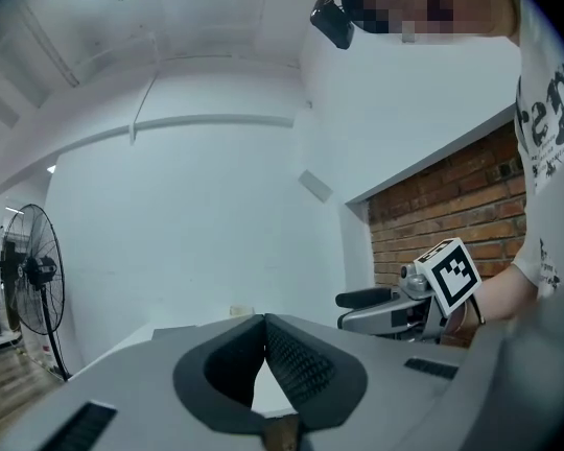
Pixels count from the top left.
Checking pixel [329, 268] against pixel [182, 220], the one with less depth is pixel [182, 220].
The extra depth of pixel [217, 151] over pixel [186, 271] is 7 in.
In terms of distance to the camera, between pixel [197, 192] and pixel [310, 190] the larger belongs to pixel [310, 190].
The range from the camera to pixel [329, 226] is 39 in.
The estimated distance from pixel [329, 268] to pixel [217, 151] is 42 in.
